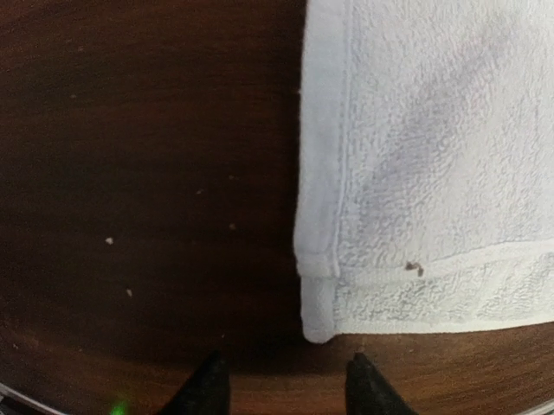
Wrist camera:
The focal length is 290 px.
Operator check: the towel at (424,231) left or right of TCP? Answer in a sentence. The lateral correction needed for the towel is to the right.
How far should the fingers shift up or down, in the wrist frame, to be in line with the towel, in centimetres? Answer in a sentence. On the wrist cam picture, the towel is away from where the fingers aim, vertically, by 4.2 cm up.
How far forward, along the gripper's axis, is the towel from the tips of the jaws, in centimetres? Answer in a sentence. Counting only the direction the gripper points, the towel is ahead of the jaw tips by 2.2 cm.
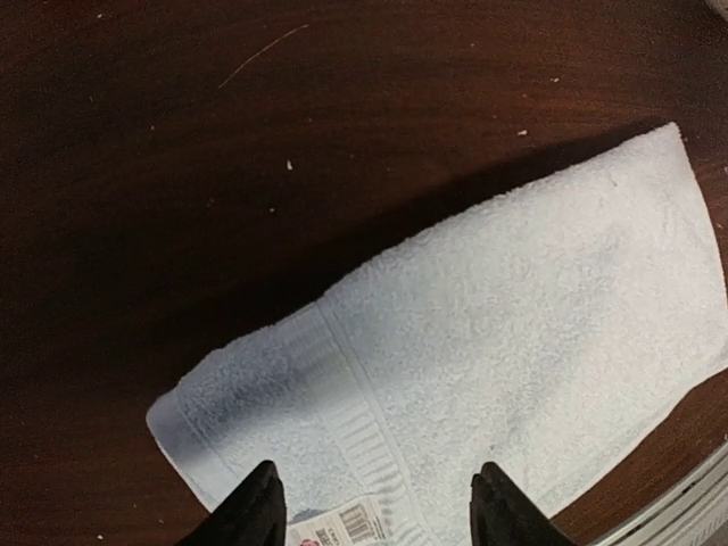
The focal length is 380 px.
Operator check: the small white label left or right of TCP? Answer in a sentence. The lateral correction needed for the small white label is to the left.
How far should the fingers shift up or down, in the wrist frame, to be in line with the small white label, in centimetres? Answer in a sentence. On the wrist cam picture, the small white label is away from where the fingers aim, vertically, by 8.8 cm down.
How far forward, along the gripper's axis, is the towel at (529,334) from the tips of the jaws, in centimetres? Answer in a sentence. Counting only the direction the gripper points, the towel is ahead of the jaw tips by 8.2 cm.
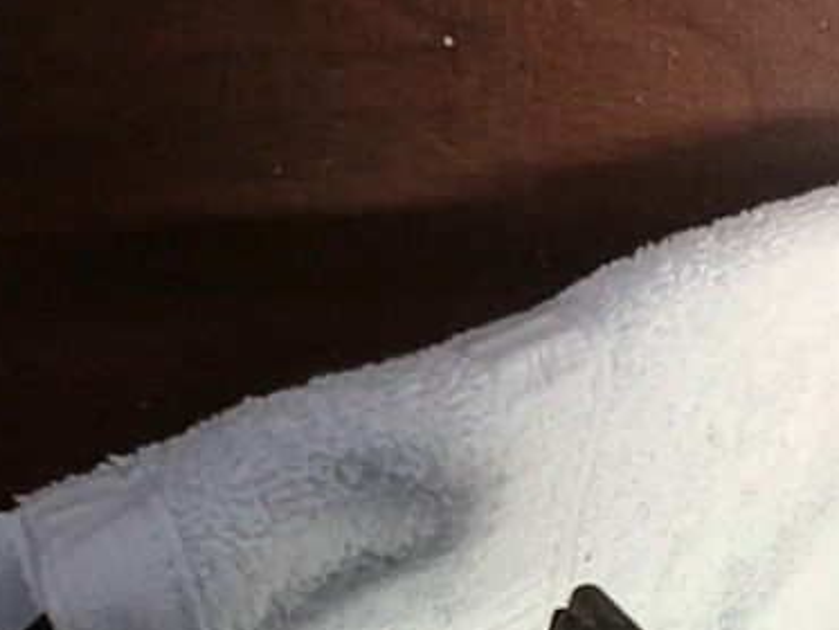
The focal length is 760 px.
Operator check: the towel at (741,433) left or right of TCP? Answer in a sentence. The lateral correction needed for the towel is to the right.
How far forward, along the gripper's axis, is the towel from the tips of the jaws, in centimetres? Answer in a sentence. Counting only the direction the gripper points, the towel is ahead of the jaw tips by 5.1 cm.
